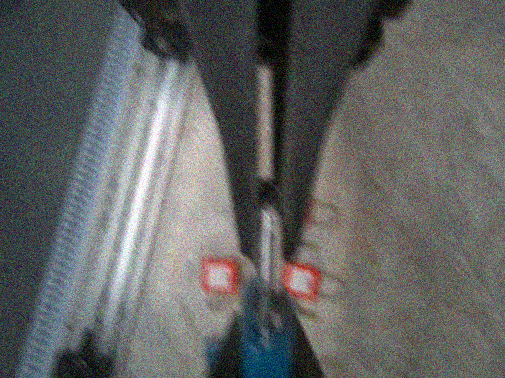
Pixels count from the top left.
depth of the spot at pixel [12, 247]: 0.307 metres.
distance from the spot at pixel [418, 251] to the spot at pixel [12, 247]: 0.582 metres.
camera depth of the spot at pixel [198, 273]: 0.301 metres.
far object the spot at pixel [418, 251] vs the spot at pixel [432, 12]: The spot at pixel [432, 12].
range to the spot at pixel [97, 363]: 0.278 metres.
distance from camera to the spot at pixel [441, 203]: 0.305 metres.
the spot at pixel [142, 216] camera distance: 0.311 metres.
